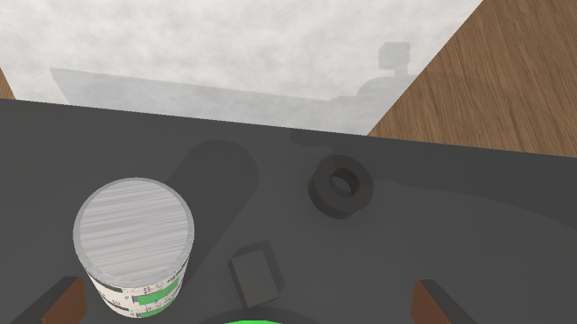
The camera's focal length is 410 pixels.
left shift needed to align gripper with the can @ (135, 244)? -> Yes
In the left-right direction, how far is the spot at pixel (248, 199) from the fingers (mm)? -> Close to 10 millimetres left.
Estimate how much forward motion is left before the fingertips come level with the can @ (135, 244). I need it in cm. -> The can @ (135, 244): 11.8 centimetres.
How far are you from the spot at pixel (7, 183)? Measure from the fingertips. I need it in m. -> It's 0.321 metres.
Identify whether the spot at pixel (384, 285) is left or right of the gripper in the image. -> It's right for the spot at pixel (384, 285).
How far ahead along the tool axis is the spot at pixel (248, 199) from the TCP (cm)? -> I'd say 28.1 centimetres.
